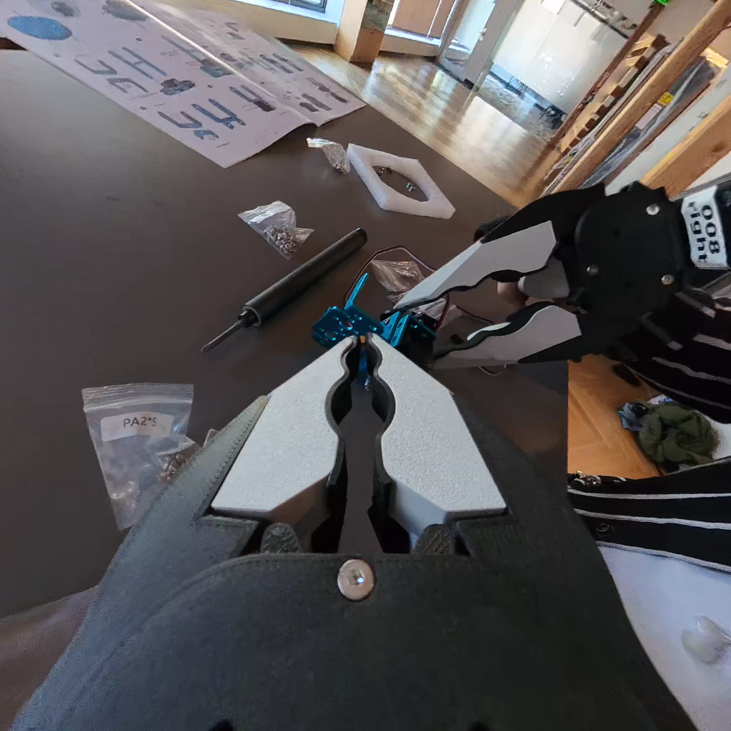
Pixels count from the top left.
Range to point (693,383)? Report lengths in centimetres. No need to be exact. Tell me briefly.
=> The z-distance from the camera to point (693,383) is 28 centimetres.
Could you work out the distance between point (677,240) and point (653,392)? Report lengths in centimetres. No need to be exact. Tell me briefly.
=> distance from point (677,240) to point (653,392) is roughly 340 centimetres
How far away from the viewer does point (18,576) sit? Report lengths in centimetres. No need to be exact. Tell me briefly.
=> The estimated depth of point (18,576) from the camera is 11 centimetres.
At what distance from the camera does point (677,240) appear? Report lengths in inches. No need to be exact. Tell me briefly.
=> The estimated depth of point (677,240) from the camera is 7 inches.
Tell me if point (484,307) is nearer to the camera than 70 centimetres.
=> yes
